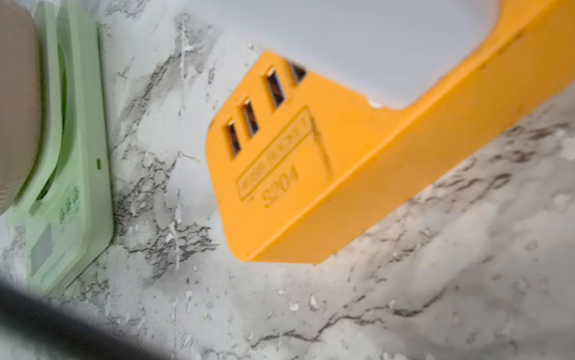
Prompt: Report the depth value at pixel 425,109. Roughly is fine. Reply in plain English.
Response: From the viewpoint of this photo, pixel 425,109 is 8 cm away.

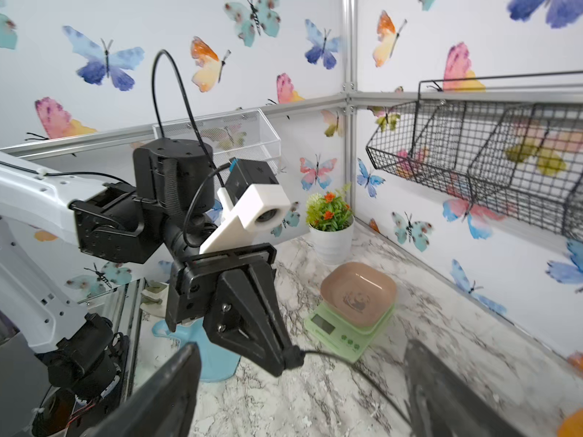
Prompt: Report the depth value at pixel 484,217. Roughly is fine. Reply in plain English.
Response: From the viewpoint of this photo, pixel 484,217 is 51 cm away.

